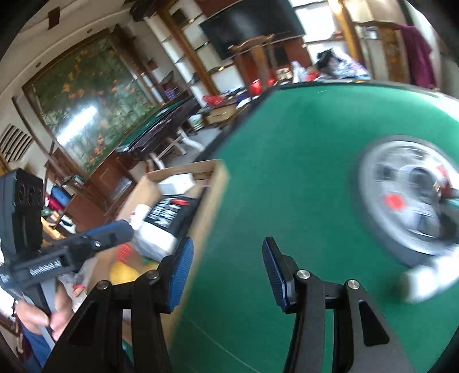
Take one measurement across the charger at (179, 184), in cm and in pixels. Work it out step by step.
True size ≈ 7.1 cm
Edge pixels: (157, 186), (194, 184)
Size in the image = √((194 − 157)² + (186 − 184)²) = 37 px
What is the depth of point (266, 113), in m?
0.44
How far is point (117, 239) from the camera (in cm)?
13.4
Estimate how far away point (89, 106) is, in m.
1.92
